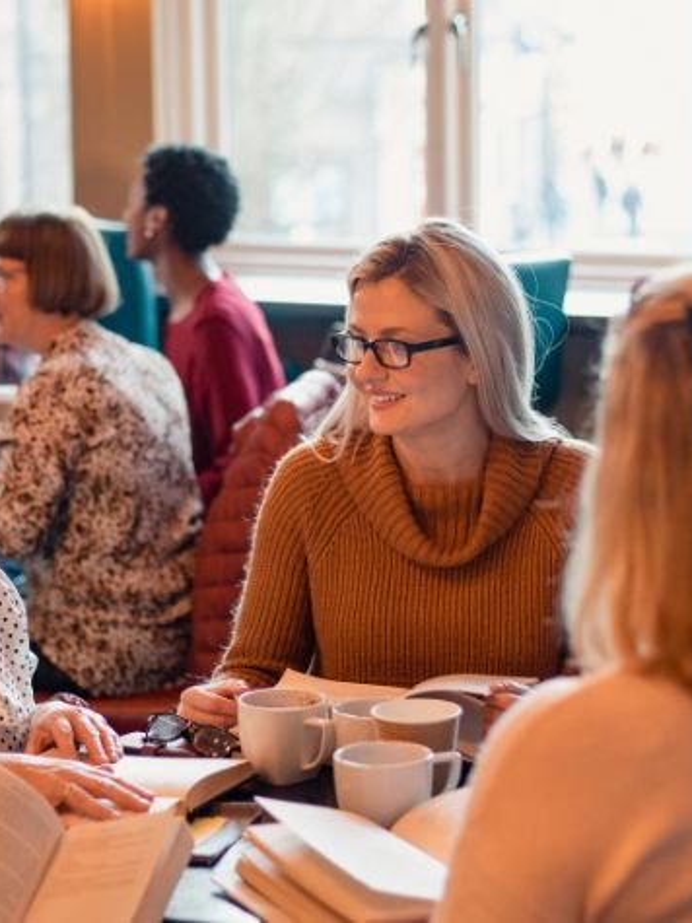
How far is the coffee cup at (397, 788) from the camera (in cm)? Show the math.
Edges: (332, 772), (459, 780)
True size ≈ 11.8 cm
Apparent size = √((459 − 332)² + (780 − 772)²) = 127 px
Focal length ≈ 1990 px
Depth = focal length × true size ÷ apparent size = 1990 × 11.8 ÷ 127 = 184.9 cm
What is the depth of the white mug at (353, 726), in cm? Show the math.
Edges: (332, 723), (376, 723)
True size ≈ 4.5 cm
Apparent size = 376 − 332 = 44 px
Depth = focal length × true size ÷ apparent size = 1990 × 4.5 ÷ 44 = 203.5 cm
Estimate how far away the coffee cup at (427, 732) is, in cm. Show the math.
Edges: (435, 698), (436, 793)
True size ≈ 9.4 cm
Apparent size = √((436 − 435)² + (793 − 698)²) = 95 px
Depth = focal length × true size ÷ apparent size = 1990 × 9.4 ÷ 95 = 196.9 cm
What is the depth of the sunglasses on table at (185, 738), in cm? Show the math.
Edges: (142, 736), (239, 741)
True size ≈ 10.6 cm
Apparent size = √((239 − 142)² + (741 − 736)²) = 97 px
Depth = focal length × true size ÷ apparent size = 1990 × 10.6 ÷ 97 = 217.5 cm
